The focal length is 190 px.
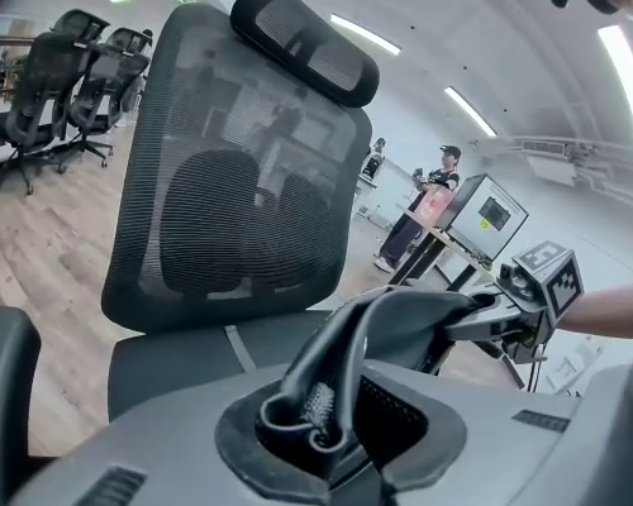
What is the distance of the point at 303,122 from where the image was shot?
13.94 inches

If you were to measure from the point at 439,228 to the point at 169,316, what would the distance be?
1425mm

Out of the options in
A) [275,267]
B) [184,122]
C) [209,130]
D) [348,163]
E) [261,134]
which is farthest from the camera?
[348,163]

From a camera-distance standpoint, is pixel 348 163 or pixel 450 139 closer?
pixel 348 163

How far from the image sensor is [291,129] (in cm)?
34.2

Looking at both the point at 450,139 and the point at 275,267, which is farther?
the point at 450,139

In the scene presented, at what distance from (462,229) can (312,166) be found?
1157mm

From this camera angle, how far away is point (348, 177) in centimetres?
45.9

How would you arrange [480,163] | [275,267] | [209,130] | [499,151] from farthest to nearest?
[480,163]
[499,151]
[275,267]
[209,130]

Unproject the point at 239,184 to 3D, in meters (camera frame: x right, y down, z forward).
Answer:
(-0.126, -0.112, 0.297)

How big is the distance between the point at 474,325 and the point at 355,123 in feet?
1.686

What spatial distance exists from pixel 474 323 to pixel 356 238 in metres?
2.640

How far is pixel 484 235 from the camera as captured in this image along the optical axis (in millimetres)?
980

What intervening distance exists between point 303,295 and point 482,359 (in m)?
2.488

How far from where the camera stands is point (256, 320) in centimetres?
38.2

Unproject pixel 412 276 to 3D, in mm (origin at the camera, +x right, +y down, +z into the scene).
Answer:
(657, 160, 1212)

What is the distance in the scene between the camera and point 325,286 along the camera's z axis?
0.486 meters

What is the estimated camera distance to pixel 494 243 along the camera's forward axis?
957 millimetres

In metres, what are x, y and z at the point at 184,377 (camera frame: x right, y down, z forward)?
(-0.197, 0.177, 0.220)

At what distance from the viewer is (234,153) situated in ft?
0.923

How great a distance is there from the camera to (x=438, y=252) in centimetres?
109.3

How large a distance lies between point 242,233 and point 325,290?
0.267 metres

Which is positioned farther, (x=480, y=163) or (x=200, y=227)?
(x=480, y=163)
